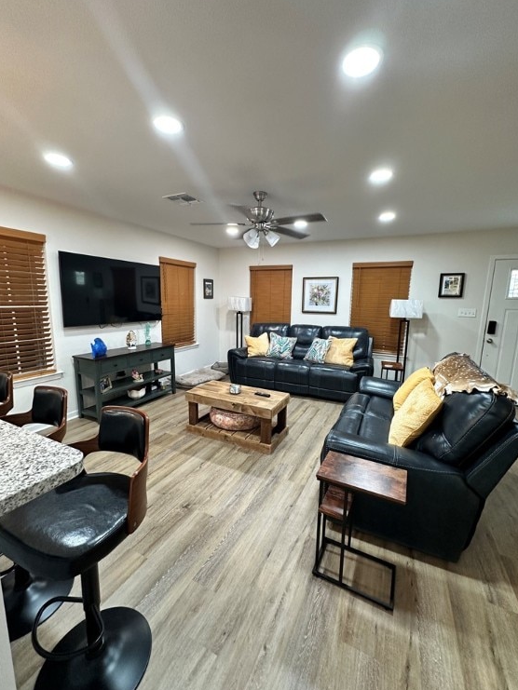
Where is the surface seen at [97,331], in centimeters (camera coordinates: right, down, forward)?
(-214, -19, 380)

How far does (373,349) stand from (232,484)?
144 inches

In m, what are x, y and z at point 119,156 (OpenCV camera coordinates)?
(-1.04, -1.41, 2.15)

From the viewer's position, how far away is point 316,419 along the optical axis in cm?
368

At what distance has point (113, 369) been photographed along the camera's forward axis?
3.52m

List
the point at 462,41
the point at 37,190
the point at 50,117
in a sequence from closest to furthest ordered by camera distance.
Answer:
1. the point at 462,41
2. the point at 50,117
3. the point at 37,190

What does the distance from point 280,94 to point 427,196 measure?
6.97 ft

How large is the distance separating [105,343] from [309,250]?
3758mm

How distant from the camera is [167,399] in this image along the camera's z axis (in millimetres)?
4346

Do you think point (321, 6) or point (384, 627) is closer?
point (321, 6)

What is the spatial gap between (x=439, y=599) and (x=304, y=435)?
6.01ft

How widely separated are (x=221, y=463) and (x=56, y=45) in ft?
9.23

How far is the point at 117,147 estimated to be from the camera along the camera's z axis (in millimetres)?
2018

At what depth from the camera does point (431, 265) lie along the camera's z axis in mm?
4555

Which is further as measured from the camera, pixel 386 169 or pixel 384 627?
pixel 386 169

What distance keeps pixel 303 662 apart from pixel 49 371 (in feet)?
11.4

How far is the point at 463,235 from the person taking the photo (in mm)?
4316

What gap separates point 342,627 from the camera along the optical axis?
1338 millimetres

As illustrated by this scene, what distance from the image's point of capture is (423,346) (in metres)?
4.74

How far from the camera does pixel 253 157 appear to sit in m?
2.14

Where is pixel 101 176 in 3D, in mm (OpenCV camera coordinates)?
(-1376, -1471, 2504)

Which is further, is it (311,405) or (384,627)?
(311,405)

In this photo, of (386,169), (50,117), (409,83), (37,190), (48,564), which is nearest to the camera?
(48,564)
